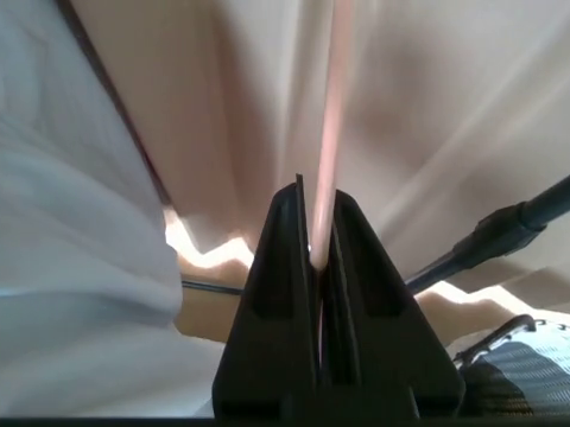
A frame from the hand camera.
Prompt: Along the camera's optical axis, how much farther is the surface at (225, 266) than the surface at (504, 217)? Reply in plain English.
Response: Depth-wise, the surface at (225, 266) exceeds the surface at (504, 217) by 75.6 centimeters.

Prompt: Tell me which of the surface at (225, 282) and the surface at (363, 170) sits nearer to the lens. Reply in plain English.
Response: Between the surface at (225, 282) and the surface at (363, 170), the one closer to the camera is the surface at (363, 170).

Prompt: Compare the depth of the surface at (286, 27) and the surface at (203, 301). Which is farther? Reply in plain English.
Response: Of the pair the surface at (286, 27) and the surface at (203, 301), the one farther out is the surface at (203, 301).

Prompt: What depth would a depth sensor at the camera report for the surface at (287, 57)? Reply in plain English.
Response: From the look of it, the surface at (287, 57) is 43.2 centimeters from the camera.

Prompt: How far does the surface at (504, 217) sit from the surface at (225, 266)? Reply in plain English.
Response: The distance separating the surface at (225, 266) and the surface at (504, 217) is roughly 84.0 centimeters.

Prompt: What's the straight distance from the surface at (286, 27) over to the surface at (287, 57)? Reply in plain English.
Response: Measured point to point, the surface at (286, 27) and the surface at (287, 57) are 3.9 centimeters apart.

